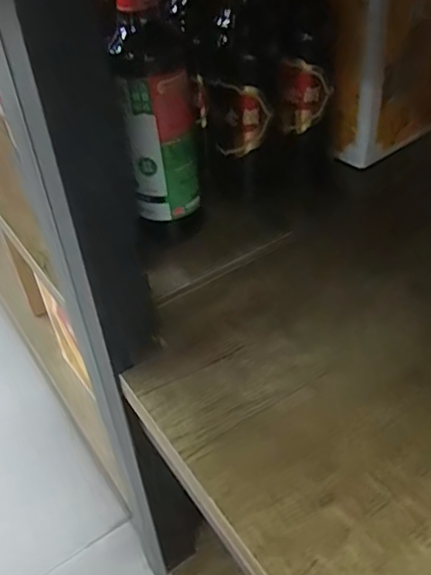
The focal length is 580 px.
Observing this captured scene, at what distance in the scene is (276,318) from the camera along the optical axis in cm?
44.4

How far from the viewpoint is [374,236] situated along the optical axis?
0.498m

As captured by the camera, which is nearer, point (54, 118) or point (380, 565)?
point (380, 565)

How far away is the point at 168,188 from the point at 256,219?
11.1 centimetres

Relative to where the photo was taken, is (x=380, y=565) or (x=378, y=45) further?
(x=378, y=45)

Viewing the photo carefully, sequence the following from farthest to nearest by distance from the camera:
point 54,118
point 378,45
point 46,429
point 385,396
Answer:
point 46,429, point 378,45, point 54,118, point 385,396

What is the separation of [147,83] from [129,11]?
5.1 cm

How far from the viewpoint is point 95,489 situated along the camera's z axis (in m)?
0.876

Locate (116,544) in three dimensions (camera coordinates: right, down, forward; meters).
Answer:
(-0.137, 0.355, 0.817)

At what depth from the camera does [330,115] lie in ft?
1.855

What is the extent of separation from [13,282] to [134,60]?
867 mm

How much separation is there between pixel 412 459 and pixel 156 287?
235mm

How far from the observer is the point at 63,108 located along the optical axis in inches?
18.13

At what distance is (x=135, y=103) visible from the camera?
433 millimetres

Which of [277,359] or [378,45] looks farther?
[378,45]

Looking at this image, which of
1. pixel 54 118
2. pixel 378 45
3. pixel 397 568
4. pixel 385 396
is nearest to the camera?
pixel 397 568

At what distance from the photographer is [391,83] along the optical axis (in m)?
0.543

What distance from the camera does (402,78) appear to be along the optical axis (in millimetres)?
547

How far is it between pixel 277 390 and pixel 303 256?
130mm

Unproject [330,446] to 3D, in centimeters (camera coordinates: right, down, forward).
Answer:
(7.2, 9.9, 36.8)

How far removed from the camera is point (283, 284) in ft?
1.540

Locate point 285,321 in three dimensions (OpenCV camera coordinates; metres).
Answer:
(0.053, 0.026, 0.442)

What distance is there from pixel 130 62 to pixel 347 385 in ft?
0.930
